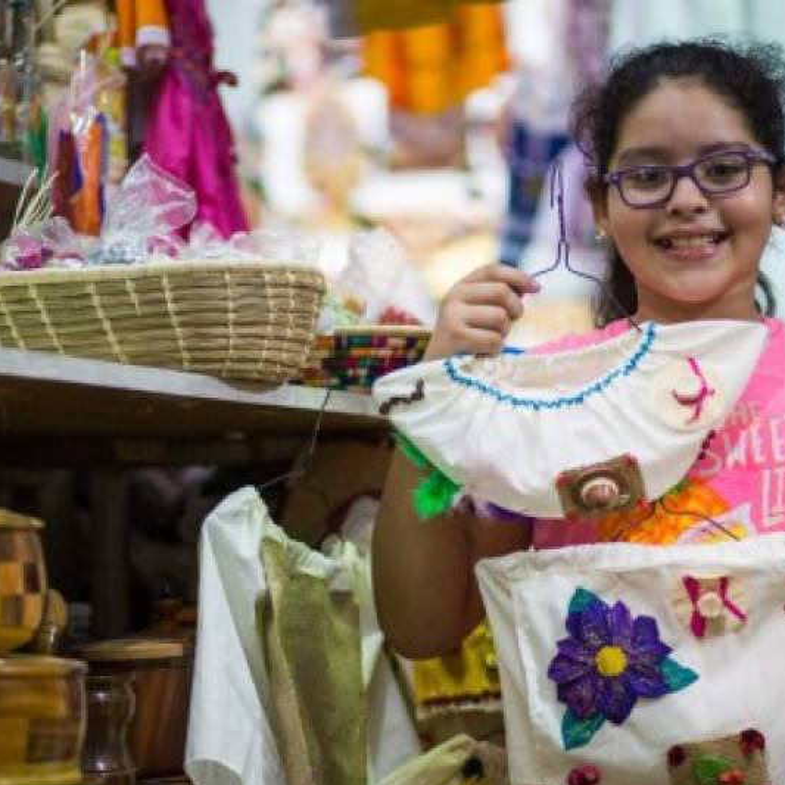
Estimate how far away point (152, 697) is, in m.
2.600
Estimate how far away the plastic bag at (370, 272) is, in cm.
320.1
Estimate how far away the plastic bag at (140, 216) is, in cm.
275.8
